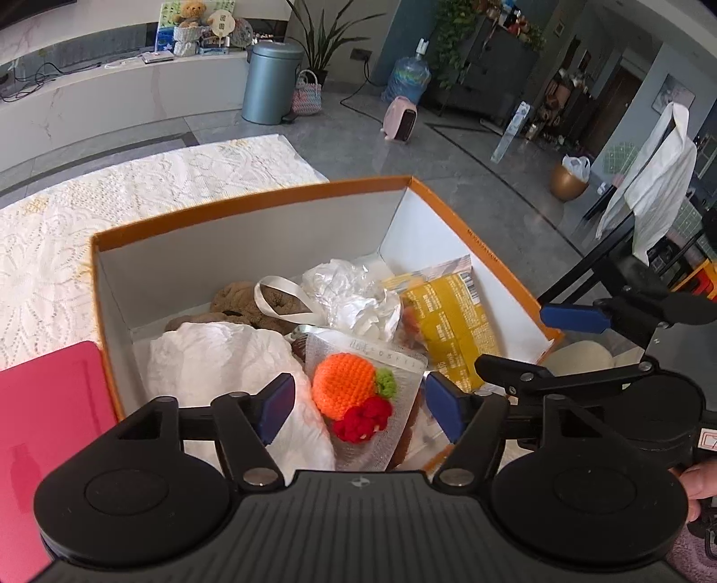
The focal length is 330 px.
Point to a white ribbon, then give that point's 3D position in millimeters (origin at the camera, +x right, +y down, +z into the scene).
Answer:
(274,301), at (-61, 0, 228)

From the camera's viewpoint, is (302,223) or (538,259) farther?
(538,259)

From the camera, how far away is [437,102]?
2.163 meters

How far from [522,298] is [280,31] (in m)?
1.906

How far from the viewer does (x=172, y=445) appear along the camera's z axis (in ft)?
0.206

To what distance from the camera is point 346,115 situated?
167.7 cm

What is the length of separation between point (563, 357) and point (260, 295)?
0.512m

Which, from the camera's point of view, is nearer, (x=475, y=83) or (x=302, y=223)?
(x=302, y=223)

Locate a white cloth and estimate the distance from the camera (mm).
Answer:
[215, 359], 154 mm

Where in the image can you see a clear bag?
(382, 437)

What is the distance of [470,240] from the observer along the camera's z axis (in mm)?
284

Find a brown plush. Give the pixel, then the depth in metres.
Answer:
(238, 301), 0.229 metres

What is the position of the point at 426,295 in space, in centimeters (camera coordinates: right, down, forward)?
(5.0, -0.4, 25.6)

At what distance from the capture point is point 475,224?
51.94 inches

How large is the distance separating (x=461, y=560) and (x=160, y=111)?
1.687m

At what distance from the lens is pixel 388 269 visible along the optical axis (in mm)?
362

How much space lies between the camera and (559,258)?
4.664 ft

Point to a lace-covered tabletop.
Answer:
(112, 193)

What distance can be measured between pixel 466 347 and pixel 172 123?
1578mm

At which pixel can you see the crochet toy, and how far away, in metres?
(350,397), 0.167 metres

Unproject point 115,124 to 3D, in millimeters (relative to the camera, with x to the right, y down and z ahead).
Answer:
(-1083, -775, 1016)

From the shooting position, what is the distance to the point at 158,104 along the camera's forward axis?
3.589 feet

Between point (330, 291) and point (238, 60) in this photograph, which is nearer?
point (330, 291)
